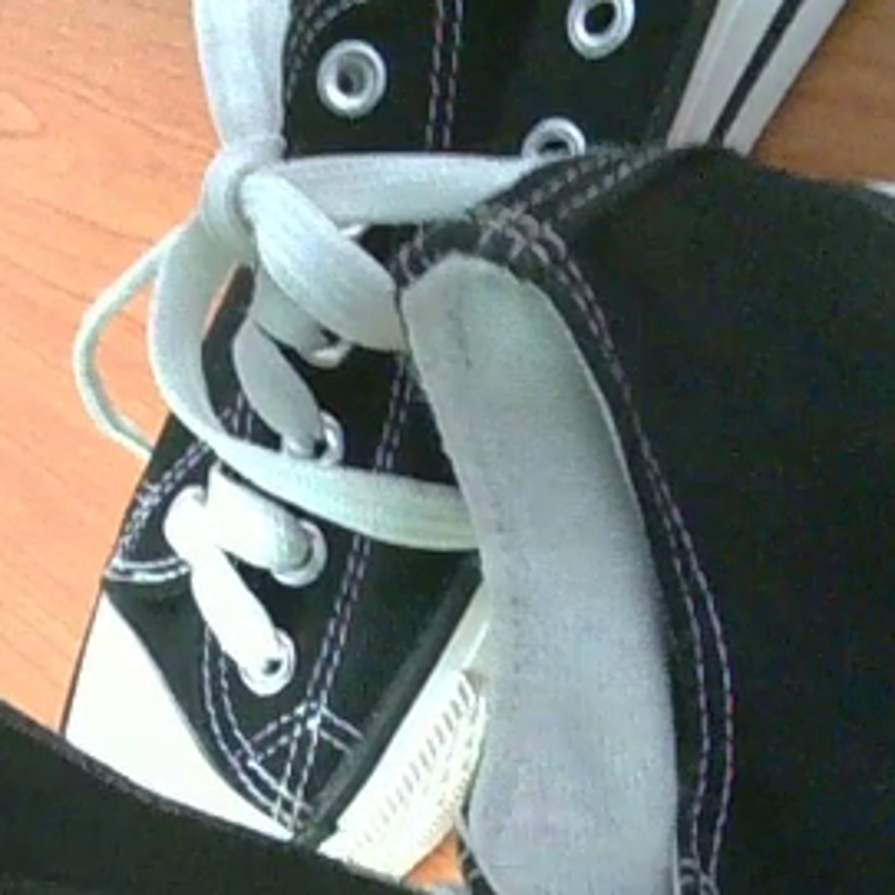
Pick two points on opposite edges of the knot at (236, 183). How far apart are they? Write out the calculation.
True size ≈ 1.4 cm
Endpoints: (216, 236), (254, 137)
Size in the image = √((254 − 216)² + (236 − 137)²) = 106 px
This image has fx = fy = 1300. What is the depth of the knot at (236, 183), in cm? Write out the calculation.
Depth = focal length × true size / size in the image = 1300 × 1.4 / 106 = 17.2 cm
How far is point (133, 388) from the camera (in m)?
0.29
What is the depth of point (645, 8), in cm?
16.3
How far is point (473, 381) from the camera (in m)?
0.14
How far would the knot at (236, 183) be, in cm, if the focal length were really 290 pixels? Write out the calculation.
Depth = focal length × true size / size in the image = 290 × 1.4 / 106 = 3.8 cm
